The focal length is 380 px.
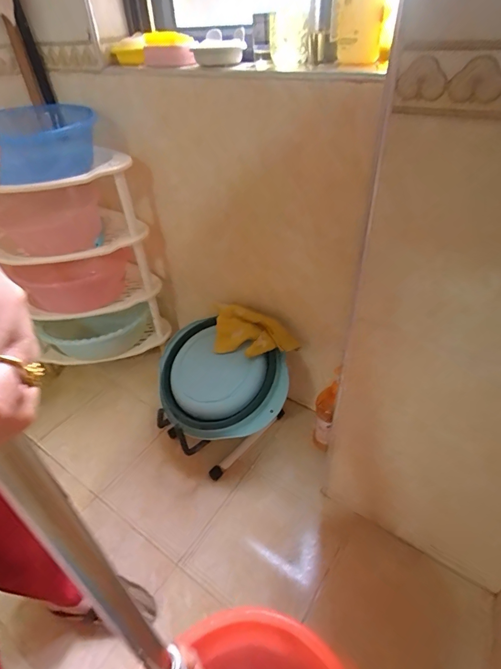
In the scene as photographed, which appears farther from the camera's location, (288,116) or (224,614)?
(288,116)

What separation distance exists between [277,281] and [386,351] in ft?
1.476

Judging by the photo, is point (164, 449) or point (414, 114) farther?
point (164, 449)

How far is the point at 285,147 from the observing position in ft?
2.653

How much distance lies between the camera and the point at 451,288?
1.708ft

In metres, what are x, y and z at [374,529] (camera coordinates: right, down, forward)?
(0.304, 0.475, 0.925)

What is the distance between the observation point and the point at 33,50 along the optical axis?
1.018 m

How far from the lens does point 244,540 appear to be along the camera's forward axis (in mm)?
934

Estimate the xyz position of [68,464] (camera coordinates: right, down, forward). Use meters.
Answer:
(-0.519, 0.369, 1.078)

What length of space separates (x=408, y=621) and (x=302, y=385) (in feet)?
1.869

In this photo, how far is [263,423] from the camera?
0.952 meters

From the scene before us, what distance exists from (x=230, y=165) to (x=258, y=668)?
3.215 ft

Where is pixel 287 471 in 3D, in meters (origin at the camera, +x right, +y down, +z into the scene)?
(0.099, 0.371, 1.023)

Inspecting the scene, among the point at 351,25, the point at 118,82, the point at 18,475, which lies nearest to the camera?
the point at 18,475

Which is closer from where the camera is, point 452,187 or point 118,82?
point 452,187

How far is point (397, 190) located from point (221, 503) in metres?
0.852

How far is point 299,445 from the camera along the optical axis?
1.071m

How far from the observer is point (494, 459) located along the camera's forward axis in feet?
2.039

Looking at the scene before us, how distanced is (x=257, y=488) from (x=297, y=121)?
34.39 inches

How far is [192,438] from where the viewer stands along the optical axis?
1021mm

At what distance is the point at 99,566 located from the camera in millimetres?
236

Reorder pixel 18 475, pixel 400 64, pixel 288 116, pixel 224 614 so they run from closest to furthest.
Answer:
pixel 18 475 → pixel 400 64 → pixel 224 614 → pixel 288 116

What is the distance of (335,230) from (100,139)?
2.295 ft
